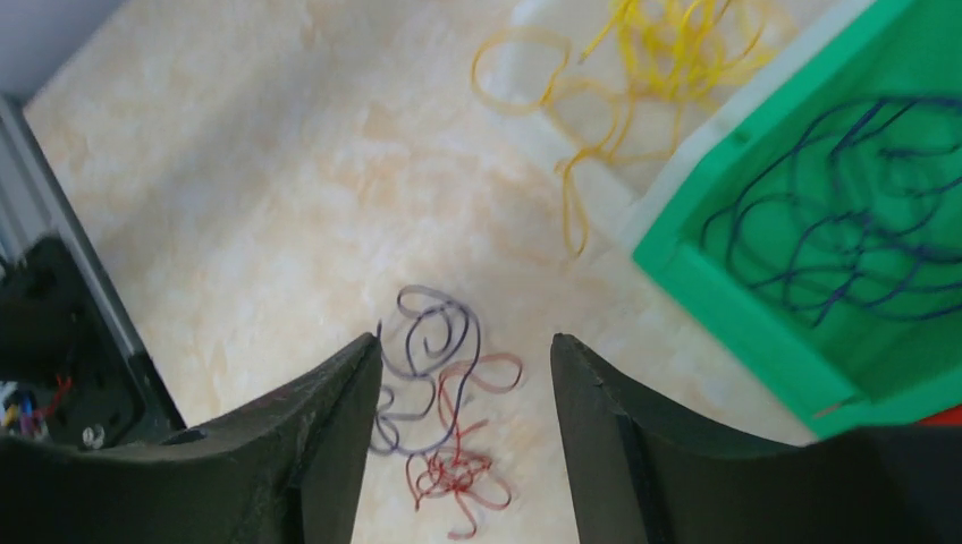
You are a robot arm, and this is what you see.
Operator: In this image, how far are the gripper's fingertips from the green plastic bin near x=863, y=368? In mm, please. Leave out the unit.
Robot: 198
